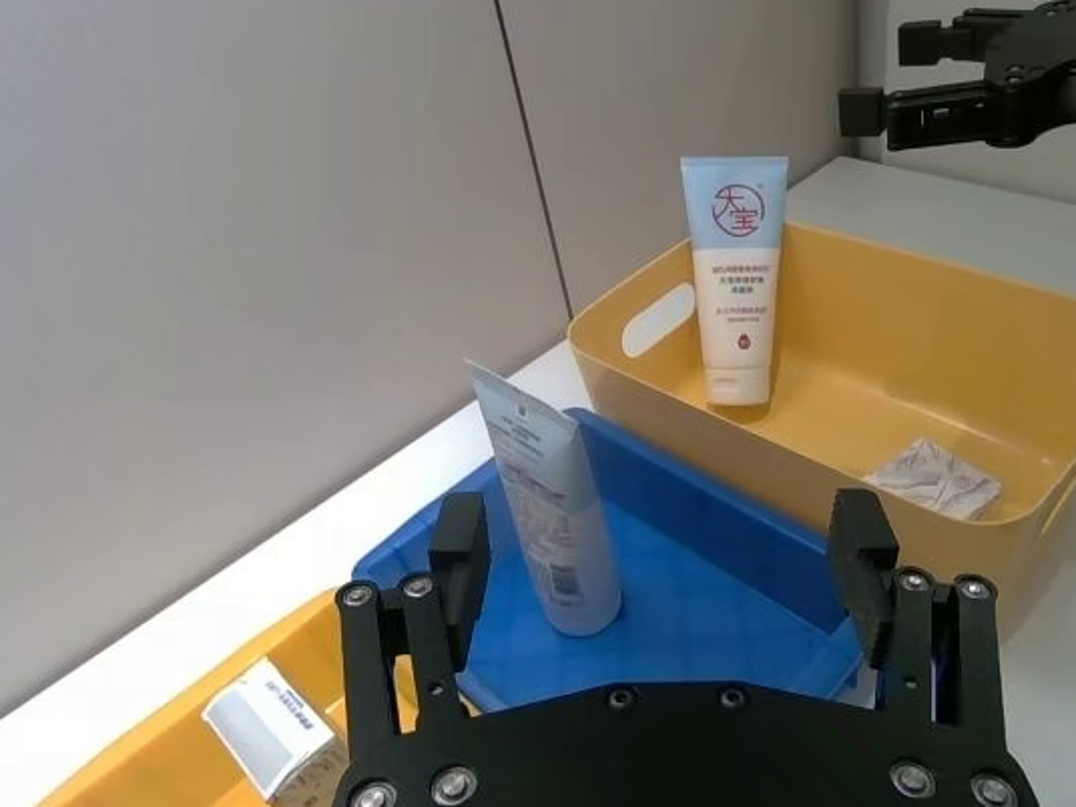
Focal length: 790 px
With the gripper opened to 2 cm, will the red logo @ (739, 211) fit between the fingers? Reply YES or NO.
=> NO
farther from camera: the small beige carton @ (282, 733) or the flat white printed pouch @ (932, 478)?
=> flat white printed pouch
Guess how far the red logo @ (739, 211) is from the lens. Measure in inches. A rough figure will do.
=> 20
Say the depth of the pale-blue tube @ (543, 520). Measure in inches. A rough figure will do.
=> 16
